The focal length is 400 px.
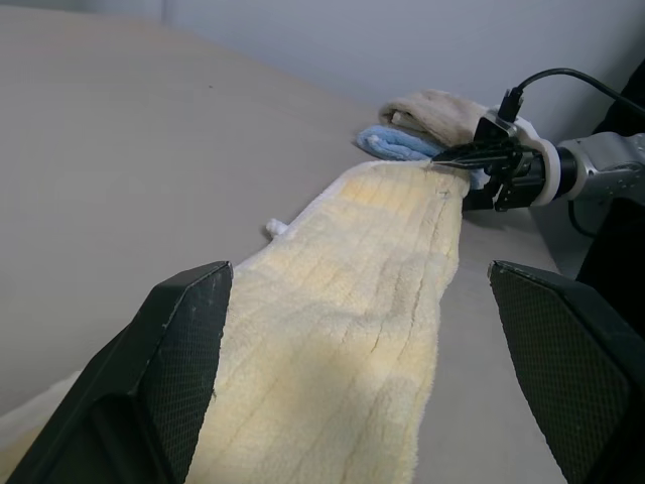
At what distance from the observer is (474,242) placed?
0.360 meters

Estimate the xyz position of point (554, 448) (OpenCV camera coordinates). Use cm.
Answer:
(4.4, 3.9, 7.4)

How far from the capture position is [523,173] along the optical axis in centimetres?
36.9

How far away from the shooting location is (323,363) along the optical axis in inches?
6.55

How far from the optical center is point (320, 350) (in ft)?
0.563

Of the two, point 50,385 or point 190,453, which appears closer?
point 190,453

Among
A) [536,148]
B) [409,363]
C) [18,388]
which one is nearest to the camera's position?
[18,388]

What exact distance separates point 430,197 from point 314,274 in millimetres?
183

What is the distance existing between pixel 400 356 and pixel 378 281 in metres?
0.061

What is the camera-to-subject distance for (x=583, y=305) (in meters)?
0.071

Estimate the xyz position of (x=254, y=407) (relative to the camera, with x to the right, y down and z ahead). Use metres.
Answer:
(-0.025, 0.059, 0.142)

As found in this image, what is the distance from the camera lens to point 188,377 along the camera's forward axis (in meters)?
0.074

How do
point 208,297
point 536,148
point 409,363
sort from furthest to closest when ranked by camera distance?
point 536,148, point 409,363, point 208,297

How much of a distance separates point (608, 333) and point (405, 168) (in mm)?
353

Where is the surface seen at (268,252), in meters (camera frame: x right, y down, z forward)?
(-0.032, 0.005, 0.234)

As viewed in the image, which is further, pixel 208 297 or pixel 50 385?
pixel 50 385

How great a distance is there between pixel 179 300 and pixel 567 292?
0.072 meters

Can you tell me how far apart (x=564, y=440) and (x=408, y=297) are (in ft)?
0.515

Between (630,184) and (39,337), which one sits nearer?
(39,337)

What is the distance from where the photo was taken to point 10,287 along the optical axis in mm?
170

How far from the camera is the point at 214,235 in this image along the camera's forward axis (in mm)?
248

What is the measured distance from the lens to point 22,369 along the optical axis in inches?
5.56

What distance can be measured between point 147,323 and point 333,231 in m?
0.212
